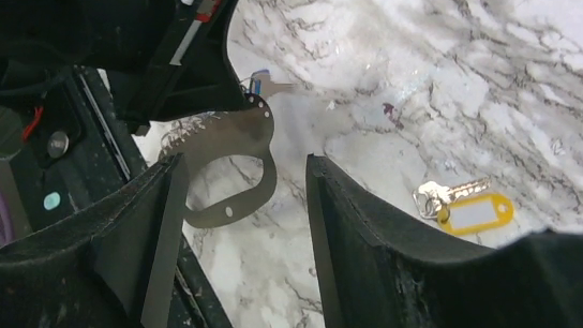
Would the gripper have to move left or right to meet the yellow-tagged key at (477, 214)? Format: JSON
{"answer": "right"}
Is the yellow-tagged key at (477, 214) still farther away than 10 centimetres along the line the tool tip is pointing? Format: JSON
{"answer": false}
